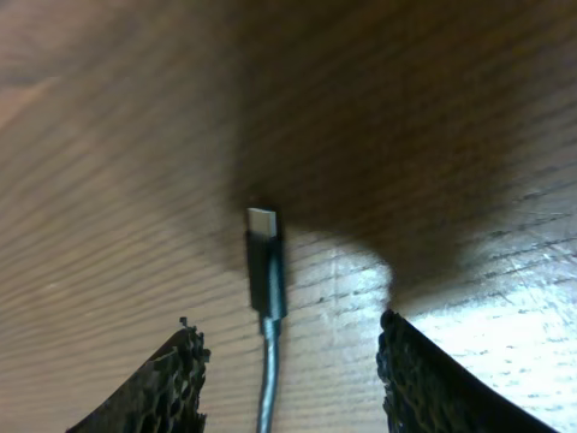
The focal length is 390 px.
How far from the camera would you say the desk at pixel (42, 156) is in meters? Round it. Just the number. -> 0.12
From the viewpoint of this shot, is the surface at (354, 106) under 0.05 meters away? (Y/N) -> N
How far is the surface at (447, 142) from where the picture was taken in meters? Round it. Just the number. -> 0.08
The desk at pixel (42, 156) and the surface at (393, 71): distance in meters? Round it. Just the number. -> 0.11
How far is the surface at (393, 71) from where the picture was taken in meters? Round it. Just the number. -> 0.08
Can you see whether the surface at (459, 69) or the surface at (47, 130) is farther from the camera? -> surface at (47, 130)
How much distance separates the camera from the surface at (280, 149) in meters? Round it. Just the number. -> 0.09
